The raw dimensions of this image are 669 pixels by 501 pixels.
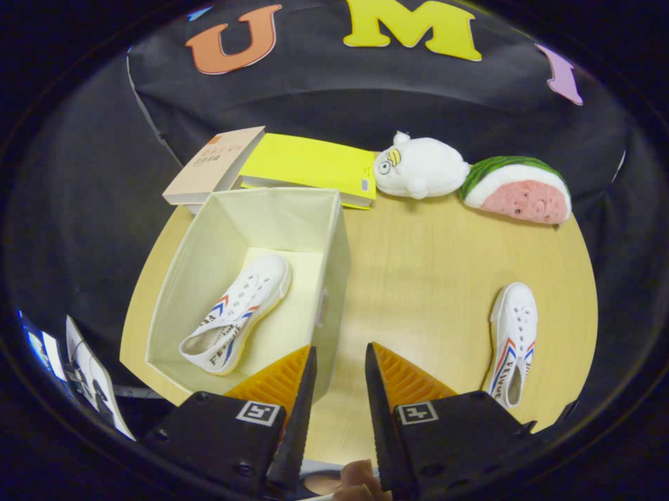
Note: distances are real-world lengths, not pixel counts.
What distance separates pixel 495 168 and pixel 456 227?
6.60 inches

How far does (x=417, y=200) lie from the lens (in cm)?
45.1

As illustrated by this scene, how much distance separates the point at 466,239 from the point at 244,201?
0.401 metres

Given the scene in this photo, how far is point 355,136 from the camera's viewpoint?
0.587 m

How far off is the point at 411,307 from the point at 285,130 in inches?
25.54

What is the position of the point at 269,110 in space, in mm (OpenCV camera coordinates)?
(-197, -473, 516)

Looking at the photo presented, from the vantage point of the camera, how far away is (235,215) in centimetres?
32.3

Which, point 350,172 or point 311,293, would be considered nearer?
point 311,293

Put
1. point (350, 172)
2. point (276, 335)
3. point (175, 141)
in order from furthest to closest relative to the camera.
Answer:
1. point (175, 141)
2. point (350, 172)
3. point (276, 335)

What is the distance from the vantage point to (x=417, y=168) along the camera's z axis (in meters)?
0.369

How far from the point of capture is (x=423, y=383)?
0.284ft

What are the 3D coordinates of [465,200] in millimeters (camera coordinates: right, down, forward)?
(273, -124, 404)

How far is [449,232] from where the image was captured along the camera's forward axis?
402 mm

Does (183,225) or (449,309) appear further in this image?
(183,225)

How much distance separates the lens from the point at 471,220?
1.353 feet

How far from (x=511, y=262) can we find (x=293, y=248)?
0.427m

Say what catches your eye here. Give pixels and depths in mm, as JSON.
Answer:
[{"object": "white plush toy", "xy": [419, 167], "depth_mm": 368}, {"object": "tan book", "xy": [213, 167], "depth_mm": 399}, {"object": "open cream fabric storage box", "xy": [208, 240], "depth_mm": 292}, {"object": "watermelon-slice plush", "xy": [518, 190], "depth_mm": 315}, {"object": "yellow book", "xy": [309, 167], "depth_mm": 420}]

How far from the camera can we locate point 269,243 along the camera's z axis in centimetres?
38.4
